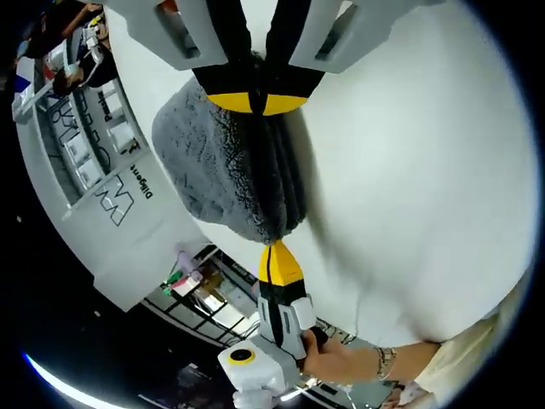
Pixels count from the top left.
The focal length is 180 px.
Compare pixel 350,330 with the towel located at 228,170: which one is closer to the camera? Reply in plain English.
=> Going with the towel located at 228,170.
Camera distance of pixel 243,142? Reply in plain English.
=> 128 millimeters.
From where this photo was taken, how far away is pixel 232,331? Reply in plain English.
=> Around 4181 millimeters.
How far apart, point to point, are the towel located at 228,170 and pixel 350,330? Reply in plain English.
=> I'd say 526 millimeters.
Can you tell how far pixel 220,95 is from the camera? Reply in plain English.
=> Around 81 millimeters.
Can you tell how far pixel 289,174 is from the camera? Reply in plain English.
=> Depth: 171 millimeters.
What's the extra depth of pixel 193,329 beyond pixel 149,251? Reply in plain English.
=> Pixel 193,329 sits 1246 millimeters further back.
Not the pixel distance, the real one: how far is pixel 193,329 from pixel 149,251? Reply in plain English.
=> About 2845 millimeters apart.
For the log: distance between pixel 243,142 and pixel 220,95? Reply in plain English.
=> About 50 millimeters apart.
